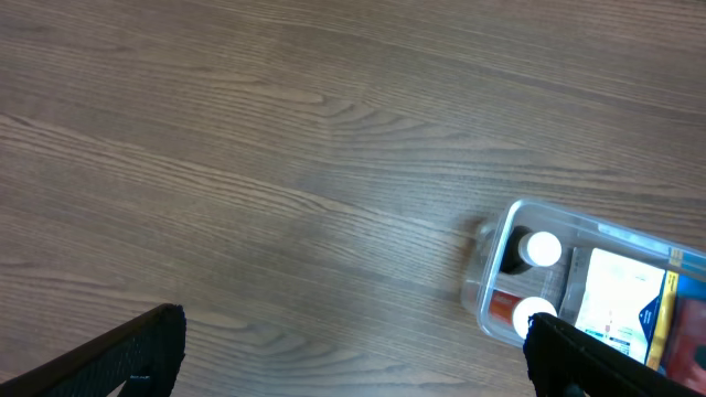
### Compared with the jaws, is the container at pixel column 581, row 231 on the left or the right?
Right.

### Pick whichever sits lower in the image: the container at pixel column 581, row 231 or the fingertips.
The fingertips.

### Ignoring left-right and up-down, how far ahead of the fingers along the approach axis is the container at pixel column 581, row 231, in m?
0.248 m.

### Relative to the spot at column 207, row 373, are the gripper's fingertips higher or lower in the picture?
Higher.

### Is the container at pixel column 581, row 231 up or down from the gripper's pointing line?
Down.

